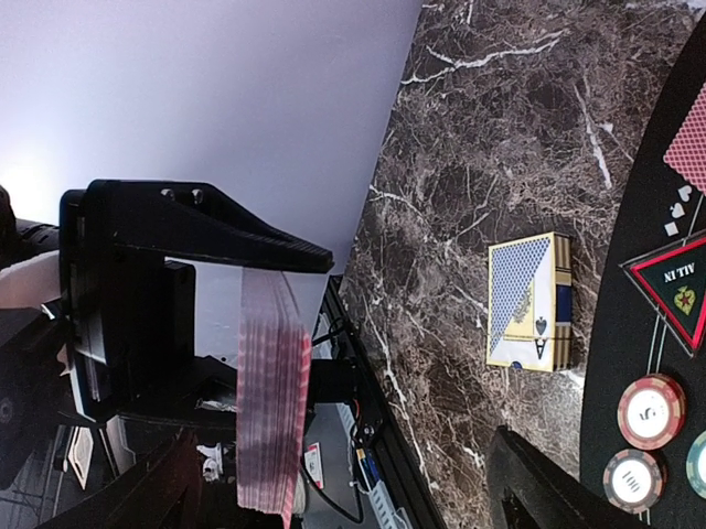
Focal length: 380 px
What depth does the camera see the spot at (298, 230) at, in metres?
Around 0.607 metres.

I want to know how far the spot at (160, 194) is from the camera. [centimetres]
About 11.8 centimetres.

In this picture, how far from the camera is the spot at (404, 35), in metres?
Looks like 0.491 metres.

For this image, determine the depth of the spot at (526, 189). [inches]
Maybe 10.5 inches.

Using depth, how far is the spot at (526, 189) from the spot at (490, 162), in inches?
I'd say 2.1 inches.

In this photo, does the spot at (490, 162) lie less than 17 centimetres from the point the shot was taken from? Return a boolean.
False

